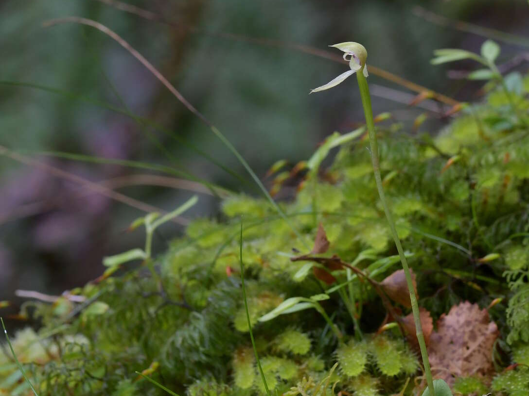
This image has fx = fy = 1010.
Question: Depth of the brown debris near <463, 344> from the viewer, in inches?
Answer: About 10.9 inches from the camera.

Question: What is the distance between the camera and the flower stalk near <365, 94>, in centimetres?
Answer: I'd estimate 22.5 centimetres.

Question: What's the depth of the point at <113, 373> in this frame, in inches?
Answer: That's 11.9 inches.

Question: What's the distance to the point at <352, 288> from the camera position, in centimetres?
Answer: I'd estimate 28.9 centimetres.

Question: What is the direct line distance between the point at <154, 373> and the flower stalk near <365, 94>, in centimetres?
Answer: Just about 12.2 centimetres.

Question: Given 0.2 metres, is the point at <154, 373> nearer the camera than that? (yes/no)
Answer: No

